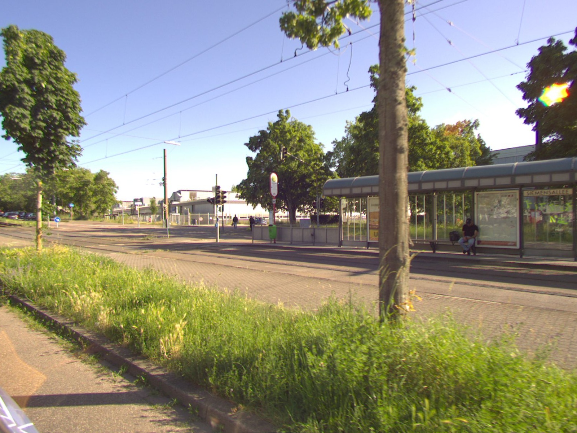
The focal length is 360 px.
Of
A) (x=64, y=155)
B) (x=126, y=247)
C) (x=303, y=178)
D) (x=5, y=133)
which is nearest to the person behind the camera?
(x=5, y=133)

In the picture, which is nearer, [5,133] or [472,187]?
[5,133]

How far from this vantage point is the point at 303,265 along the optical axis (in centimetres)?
1094

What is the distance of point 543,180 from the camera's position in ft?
33.8

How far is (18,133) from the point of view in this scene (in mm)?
9210

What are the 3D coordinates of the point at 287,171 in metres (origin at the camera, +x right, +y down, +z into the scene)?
(-0.08, -3.96, 32.62)

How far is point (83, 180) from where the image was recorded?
233 ft

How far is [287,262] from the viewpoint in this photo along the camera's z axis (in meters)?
11.7

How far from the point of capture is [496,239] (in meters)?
12.2

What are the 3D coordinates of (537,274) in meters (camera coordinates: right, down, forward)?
(6.25, 1.40, 9.15)

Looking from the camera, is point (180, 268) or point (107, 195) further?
point (107, 195)

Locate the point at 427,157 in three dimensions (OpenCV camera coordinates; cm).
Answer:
(1162, -481, 3025)

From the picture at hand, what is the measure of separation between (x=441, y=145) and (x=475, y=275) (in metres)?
22.0

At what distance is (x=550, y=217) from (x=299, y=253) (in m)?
8.53

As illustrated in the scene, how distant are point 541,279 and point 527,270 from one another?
130 centimetres

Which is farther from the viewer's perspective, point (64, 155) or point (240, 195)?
point (240, 195)

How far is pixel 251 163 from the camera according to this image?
123 feet

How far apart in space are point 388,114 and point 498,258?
10.5m

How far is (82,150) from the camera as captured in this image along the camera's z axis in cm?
1049

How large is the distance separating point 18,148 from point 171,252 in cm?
714

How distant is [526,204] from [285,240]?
33.9 ft

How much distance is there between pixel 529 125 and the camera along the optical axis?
883 inches

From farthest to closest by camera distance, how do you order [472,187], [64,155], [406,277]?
[472,187] → [64,155] → [406,277]
